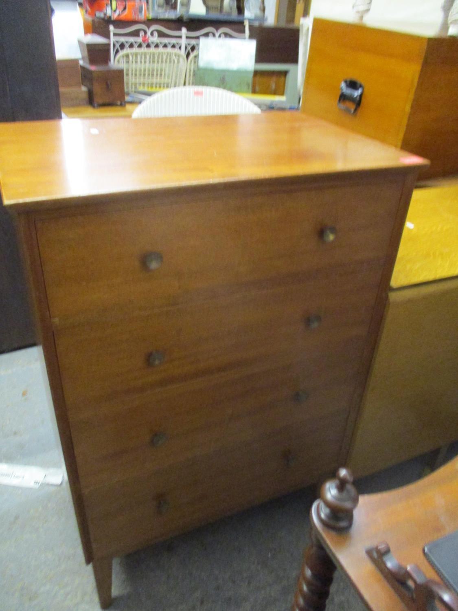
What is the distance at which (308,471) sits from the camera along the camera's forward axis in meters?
1.15

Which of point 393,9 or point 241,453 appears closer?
point 241,453

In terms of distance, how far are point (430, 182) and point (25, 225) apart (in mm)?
1137

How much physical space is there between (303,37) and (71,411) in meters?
1.60

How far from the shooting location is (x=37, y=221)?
60 cm

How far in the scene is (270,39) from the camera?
2623 mm

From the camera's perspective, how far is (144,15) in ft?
9.13

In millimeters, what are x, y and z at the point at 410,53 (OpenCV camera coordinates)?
(423, -587, 1098)

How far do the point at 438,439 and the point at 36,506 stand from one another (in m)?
1.09

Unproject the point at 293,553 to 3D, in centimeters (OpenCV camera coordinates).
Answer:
(16, 62, 117)

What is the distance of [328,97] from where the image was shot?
1.38 meters

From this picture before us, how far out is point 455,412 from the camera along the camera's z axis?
1.25m

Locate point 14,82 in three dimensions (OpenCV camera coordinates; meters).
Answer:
(-0.63, -0.66, 1.39)

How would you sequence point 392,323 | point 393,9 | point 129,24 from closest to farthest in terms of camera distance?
1. point 392,323
2. point 393,9
3. point 129,24

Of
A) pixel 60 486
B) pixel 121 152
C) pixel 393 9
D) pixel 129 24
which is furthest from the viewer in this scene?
pixel 129 24

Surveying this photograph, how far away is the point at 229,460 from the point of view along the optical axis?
1.01 metres

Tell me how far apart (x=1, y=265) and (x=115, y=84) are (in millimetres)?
1061

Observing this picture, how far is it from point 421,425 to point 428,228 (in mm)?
505

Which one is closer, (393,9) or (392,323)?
(392,323)

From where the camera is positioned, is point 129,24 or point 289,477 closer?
point 289,477

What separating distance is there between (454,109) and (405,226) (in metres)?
0.38

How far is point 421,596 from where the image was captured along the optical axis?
0.48m

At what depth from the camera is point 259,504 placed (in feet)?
4.15
